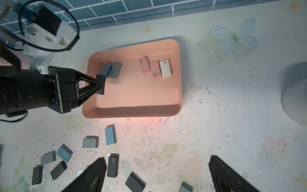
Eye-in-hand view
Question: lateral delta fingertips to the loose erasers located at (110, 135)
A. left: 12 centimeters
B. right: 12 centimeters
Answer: A

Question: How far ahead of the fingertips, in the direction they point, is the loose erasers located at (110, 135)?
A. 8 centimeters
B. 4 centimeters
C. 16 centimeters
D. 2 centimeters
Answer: C

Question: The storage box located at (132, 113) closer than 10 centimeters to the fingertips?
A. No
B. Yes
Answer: A

